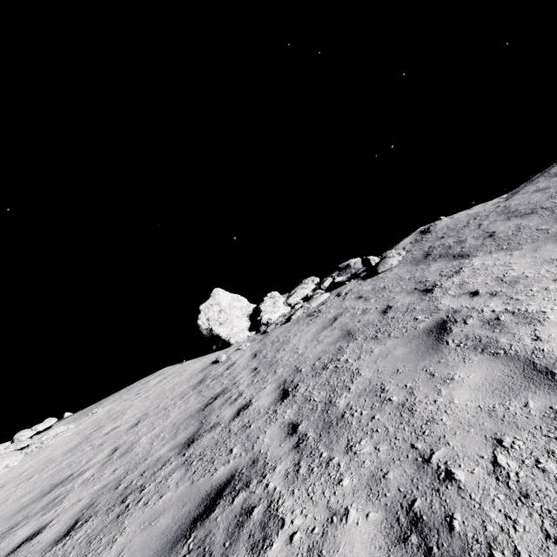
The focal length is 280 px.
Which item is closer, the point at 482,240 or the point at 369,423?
the point at 369,423

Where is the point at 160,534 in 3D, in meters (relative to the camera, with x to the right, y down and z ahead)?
(-1.42, 3.10, 3.37)

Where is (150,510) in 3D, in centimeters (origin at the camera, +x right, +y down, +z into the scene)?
(-184, 332, 398)

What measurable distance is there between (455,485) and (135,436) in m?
8.10

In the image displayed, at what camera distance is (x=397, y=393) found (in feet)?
12.0

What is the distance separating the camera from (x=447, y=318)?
4.82 m

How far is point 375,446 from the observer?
3014 mm

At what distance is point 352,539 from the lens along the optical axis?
2.22 meters

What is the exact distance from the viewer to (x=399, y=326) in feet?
18.4

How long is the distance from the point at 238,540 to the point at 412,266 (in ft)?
29.2

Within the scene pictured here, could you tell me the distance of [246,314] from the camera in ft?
48.5

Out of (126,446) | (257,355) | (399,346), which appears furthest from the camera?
(257,355)

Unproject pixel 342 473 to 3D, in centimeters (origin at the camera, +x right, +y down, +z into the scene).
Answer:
(67, 204, 291)

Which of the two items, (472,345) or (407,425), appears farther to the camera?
(472,345)

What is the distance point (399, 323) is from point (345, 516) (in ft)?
13.2

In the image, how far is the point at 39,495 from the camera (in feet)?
21.3

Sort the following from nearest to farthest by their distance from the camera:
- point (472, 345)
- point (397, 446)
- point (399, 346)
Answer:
1. point (397, 446)
2. point (472, 345)
3. point (399, 346)

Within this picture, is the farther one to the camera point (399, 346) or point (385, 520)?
point (399, 346)

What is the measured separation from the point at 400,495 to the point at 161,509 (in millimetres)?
3347

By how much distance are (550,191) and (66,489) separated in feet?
49.6

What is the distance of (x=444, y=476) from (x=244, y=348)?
9701 millimetres

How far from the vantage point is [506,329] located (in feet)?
12.3

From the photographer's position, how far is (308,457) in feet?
11.2
